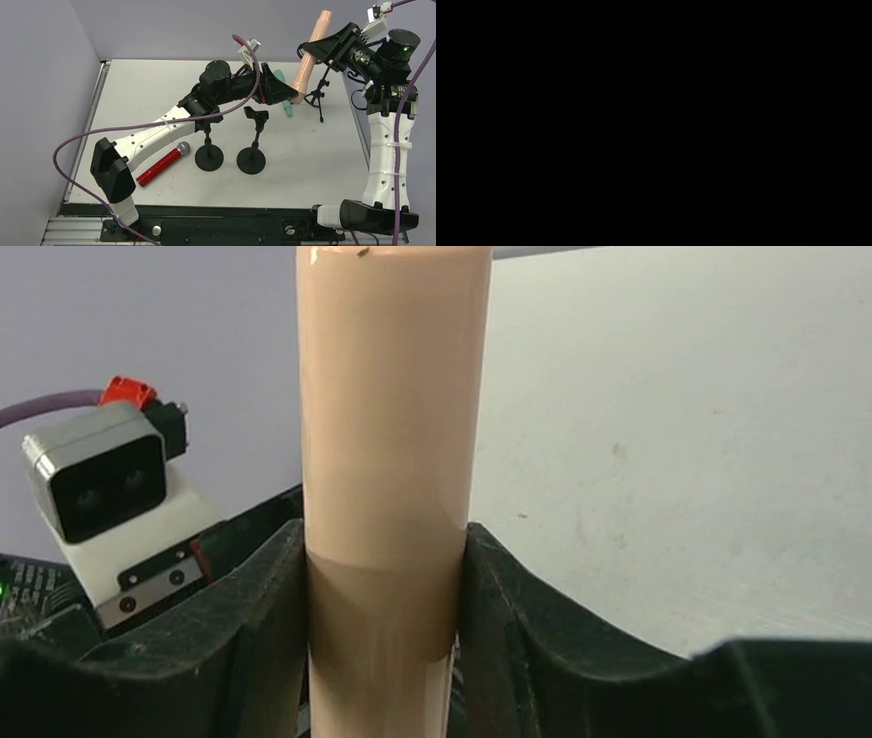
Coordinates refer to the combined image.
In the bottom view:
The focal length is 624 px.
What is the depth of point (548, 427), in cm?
73.0
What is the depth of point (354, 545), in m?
0.104
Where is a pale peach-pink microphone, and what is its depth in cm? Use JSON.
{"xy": [388, 389], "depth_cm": 9.1}
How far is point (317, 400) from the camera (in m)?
0.096
